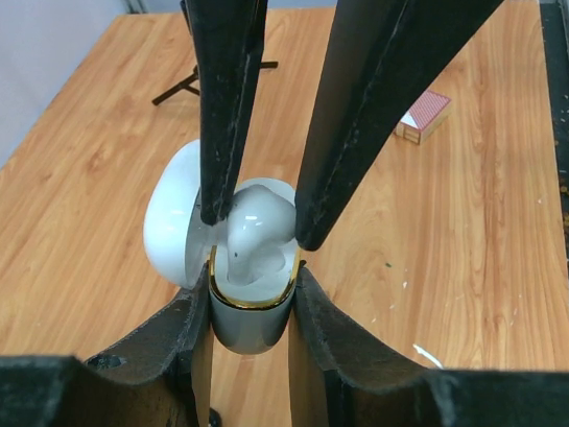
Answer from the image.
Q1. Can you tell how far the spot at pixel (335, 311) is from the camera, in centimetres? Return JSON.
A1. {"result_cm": 10.8}

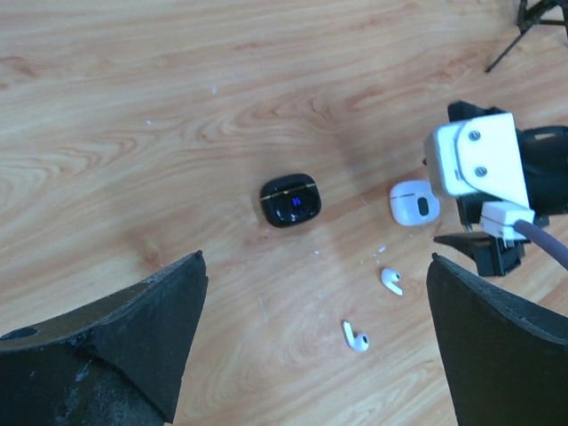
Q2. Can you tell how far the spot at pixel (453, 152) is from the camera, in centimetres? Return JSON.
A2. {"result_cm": 20.2}

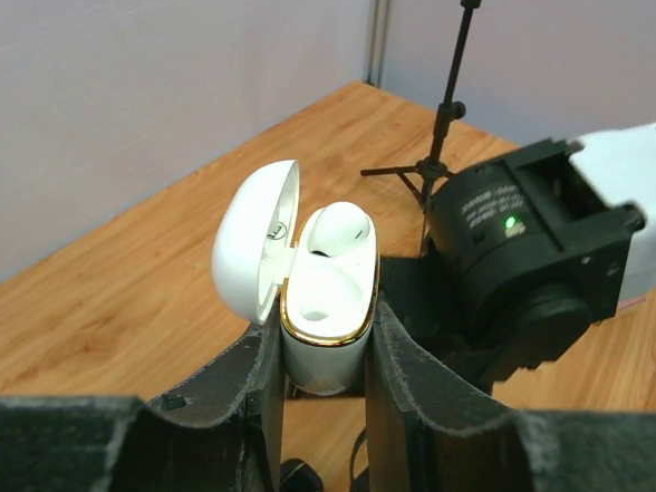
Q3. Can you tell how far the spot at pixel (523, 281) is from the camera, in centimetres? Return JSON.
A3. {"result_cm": 18.1}

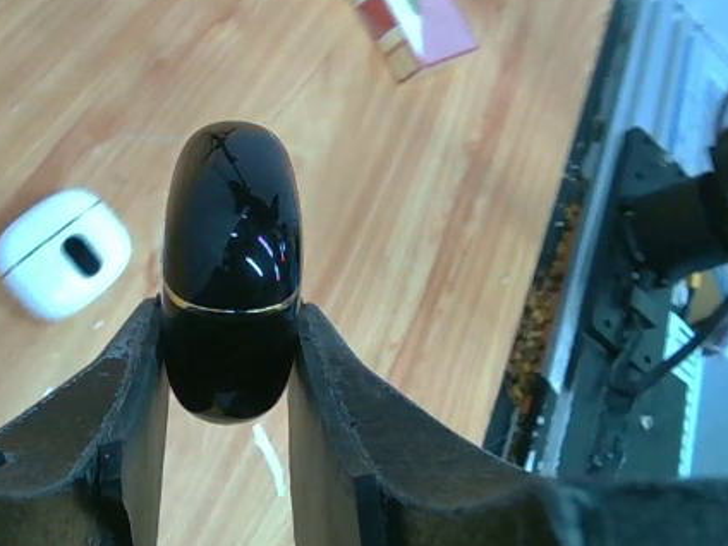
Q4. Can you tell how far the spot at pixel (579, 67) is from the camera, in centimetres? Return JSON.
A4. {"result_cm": 60.9}

